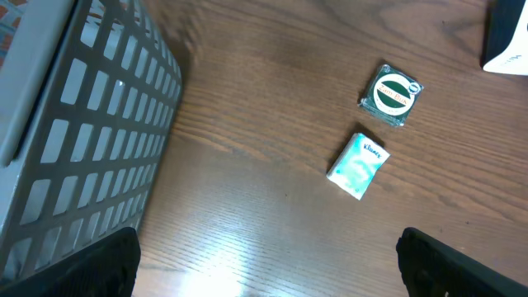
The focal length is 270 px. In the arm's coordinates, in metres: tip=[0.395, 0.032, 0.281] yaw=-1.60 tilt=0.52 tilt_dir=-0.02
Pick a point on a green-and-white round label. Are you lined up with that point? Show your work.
Green-and-white round label: pixel (394, 90)
Where the gripper would land: (265, 186)
Error right in the image ~ 0.172 m
Error up in the image ~ 0.132 m
Image right, in the arm's axes = (cos(yaw), sin(yaw)) = (cos(-1.60), sin(-1.60)) = (-0.029, -1.000)
Image up, in the arm's axes = (-sin(yaw), cos(yaw)) = (1.000, -0.029)
Move = error right * image right + error up * image up = 0.172 * (-0.029, -1.000) + 0.132 * (1.000, -0.029) = (0.127, -0.176) m
New position = tip + move = (0.395, 0.032) + (0.127, -0.176) = (0.522, -0.144) m
Length of the move = sqrt(0.127**2 + (-0.176)**2) = 0.217 m
Lined up (within 0.02 m)? 0.217 >= 0.02, so no
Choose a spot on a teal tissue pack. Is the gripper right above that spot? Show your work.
Teal tissue pack: pixel (364, 157)
Where the gripper would land: (265, 186)
Error right in the image ~ 0.128 m
Error up in the image ~ 0.042 m
Image right, in the arm's axes = (cos(yaw), sin(yaw)) = (cos(-1.60), sin(-1.60)) = (-0.029, -1.000)
Image up, in the arm's axes = (-sin(yaw), cos(yaw)) = (1.000, -0.029)
Move = error right * image right + error up * image up = 0.128 * (-0.029, -1.000) + 0.042 * (1.000, -0.029) = (0.038, -0.129) m
New position = tip + move = (0.395, 0.032) + (0.038, -0.129) = (0.433, -0.097) m
Length of the move = sqrt(0.038**2 + (-0.129)**2) = 0.134 m
Lined up (within 0.02 m)? 0.134 >= 0.02, so no
